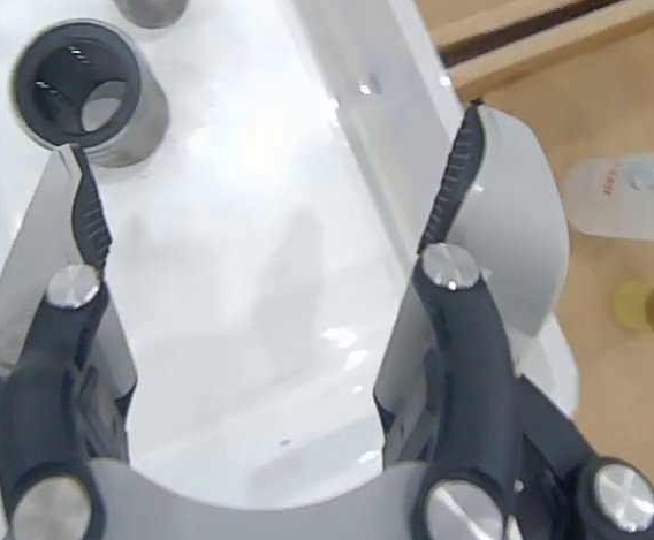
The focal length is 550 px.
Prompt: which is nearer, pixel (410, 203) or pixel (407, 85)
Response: Pixel (407, 85)

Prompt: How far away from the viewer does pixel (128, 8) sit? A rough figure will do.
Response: About 9 inches

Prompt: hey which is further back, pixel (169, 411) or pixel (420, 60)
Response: Pixel (169, 411)

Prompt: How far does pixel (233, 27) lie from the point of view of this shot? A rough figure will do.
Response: About 10 inches

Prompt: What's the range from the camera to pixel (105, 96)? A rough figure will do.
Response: About 10 inches

